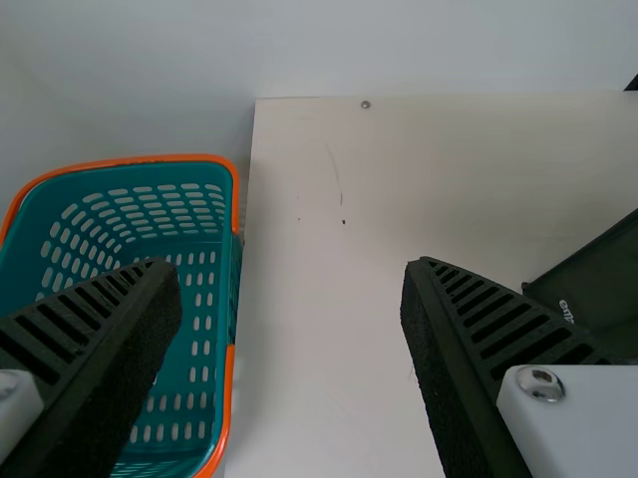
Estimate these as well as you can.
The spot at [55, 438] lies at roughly 6 cm from the camera.
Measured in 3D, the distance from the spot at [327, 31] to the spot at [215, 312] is 43 cm.
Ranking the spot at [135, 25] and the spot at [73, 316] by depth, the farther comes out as the spot at [135, 25].
